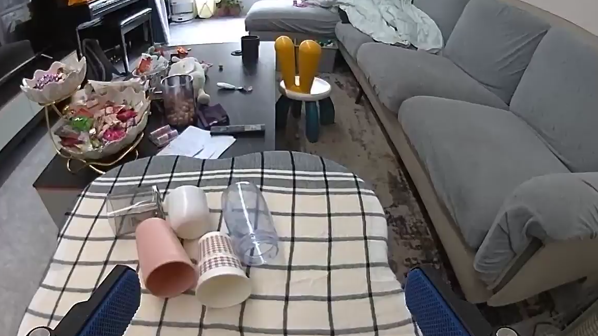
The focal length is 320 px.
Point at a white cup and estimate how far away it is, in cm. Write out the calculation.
Location: (185, 204)
Edges: (182, 186), (192, 238)
Size in pixels = sqrt((192 - 182)**2 + (238 - 186)**2) = 53 px
Physical size ~ 8.4 cm
Depth = focal length * physical size / size in pixels = 320 * 8.4 / 53 = 50.7 cm
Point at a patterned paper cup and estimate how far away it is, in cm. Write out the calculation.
Location: (223, 286)
Edges: (198, 268), (244, 271)
Size in pixels = sqrt((244 - 198)**2 + (271 - 268)**2) = 46 px
Physical size ~ 5.9 cm
Depth = focal length * physical size / size in pixels = 320 * 5.9 / 46 = 41.0 cm
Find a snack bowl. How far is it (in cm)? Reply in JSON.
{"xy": [50, 92], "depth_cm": 61.5}
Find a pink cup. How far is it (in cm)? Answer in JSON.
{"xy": [168, 274], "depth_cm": 42.1}
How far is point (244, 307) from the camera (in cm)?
41.2
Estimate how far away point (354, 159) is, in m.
1.50
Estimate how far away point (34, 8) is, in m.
1.72
